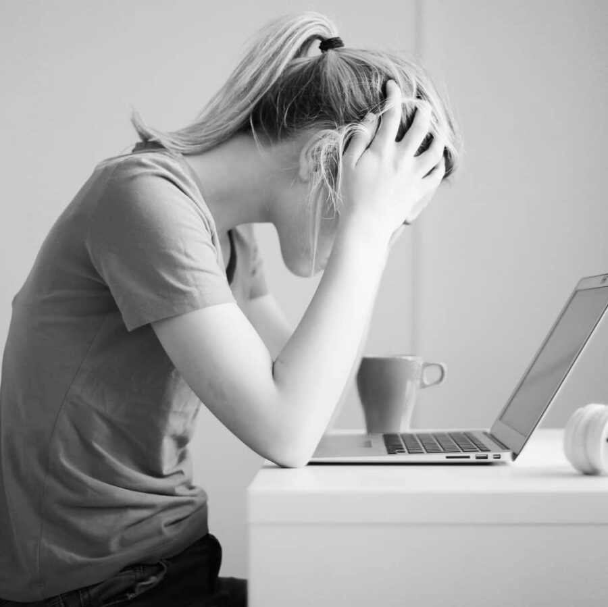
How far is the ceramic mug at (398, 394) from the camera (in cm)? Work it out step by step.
Edges: (356, 378), (444, 378)
Physical span ≈ 11.7 cm
Apparent span = 444 - 356 = 88 px
Focal length ≈ 770 px
Depth = focal length · physical span / apparent span = 770 · 11.7 / 88 = 102.4 cm
